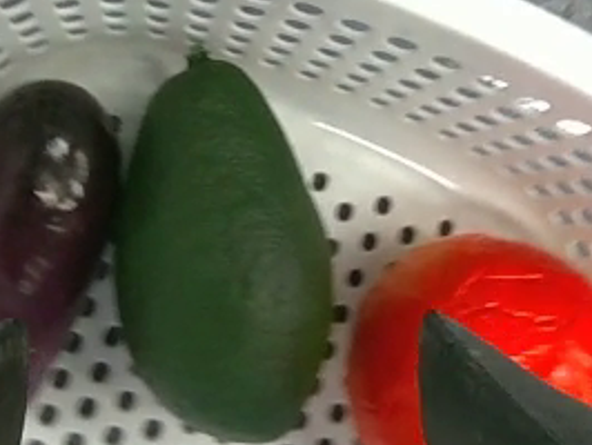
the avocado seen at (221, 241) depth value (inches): 8.2
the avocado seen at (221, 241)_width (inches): 2.1
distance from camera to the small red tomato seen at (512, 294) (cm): 21.5
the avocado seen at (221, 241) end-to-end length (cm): 9.5
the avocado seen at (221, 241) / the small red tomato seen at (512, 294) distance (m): 0.074
